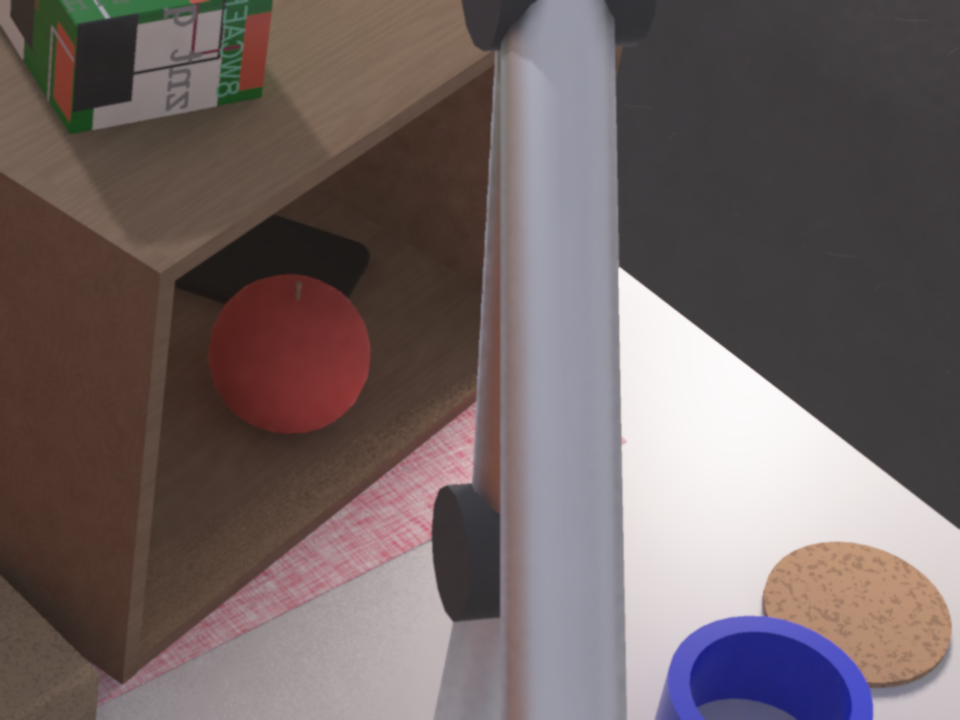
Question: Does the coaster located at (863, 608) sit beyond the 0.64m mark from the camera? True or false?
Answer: true

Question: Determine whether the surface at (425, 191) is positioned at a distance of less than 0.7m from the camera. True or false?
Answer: false

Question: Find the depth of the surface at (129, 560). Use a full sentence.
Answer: The distance between the lens and the surface at (129, 560) is 1.28m.

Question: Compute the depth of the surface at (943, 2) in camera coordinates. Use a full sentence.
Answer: The distance between the lens and the surface at (943, 2) is 1.69m.

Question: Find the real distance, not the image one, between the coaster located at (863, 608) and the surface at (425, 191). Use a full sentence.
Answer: A string stretched from the coaster located at (863, 608) to the surface at (425, 191) would measure 0.33m.

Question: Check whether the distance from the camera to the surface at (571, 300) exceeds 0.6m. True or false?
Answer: true

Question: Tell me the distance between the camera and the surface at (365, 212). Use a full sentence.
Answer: From the look of it, the surface at (365, 212) is 1.60m from the camera.

